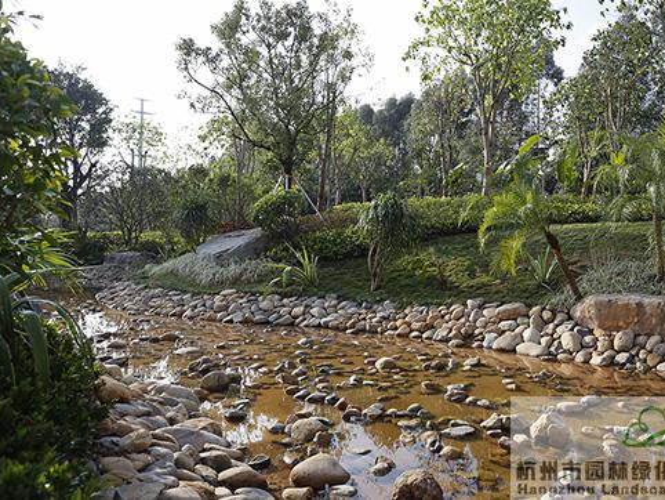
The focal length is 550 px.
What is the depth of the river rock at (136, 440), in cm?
310.0
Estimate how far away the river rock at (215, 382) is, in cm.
557.8
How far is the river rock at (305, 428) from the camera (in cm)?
422.3
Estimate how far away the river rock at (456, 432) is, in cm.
418.2
